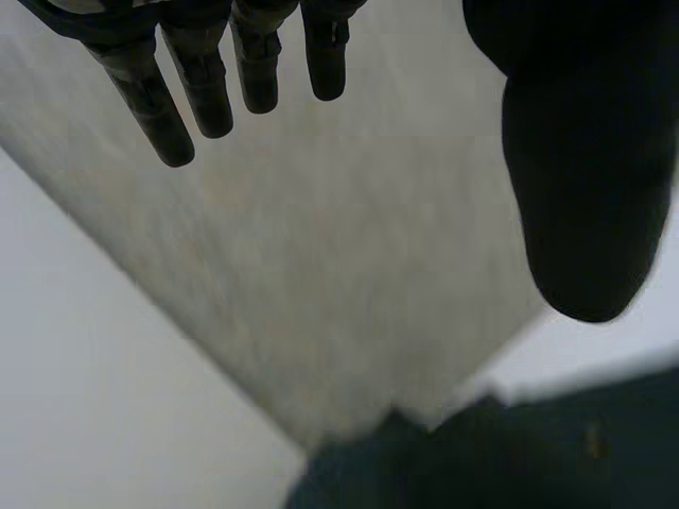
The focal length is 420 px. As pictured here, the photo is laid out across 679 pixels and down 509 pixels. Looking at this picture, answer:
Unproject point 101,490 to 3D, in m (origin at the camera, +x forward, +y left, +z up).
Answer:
(0.389, 0.225, -0.219)

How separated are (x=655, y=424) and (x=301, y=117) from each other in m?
0.467

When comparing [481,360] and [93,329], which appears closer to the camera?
[93,329]

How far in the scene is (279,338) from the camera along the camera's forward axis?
55.7 cm

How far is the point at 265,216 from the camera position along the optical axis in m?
0.543

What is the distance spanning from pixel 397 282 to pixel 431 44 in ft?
1.023

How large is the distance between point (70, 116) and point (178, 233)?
20.1cm

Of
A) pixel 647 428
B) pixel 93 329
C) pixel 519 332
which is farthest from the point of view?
pixel 519 332

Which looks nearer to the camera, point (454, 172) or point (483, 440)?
point (483, 440)

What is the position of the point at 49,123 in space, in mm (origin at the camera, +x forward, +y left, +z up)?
(526, 372, 172)

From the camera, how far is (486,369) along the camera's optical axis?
0.563m

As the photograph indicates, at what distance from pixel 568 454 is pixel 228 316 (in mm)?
421

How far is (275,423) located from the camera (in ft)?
1.844

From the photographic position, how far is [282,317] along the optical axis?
555 millimetres

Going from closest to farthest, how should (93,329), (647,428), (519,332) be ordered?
(647,428)
(93,329)
(519,332)

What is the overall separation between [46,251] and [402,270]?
44.0 cm

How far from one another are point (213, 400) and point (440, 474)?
0.336 metres

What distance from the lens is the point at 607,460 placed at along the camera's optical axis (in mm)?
237

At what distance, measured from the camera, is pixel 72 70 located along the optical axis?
0.522 meters

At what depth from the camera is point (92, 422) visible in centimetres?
42.2

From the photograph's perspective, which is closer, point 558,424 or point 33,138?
point 558,424

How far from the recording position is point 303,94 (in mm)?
532

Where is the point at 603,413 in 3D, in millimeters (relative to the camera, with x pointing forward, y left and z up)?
(276, -176, -104)
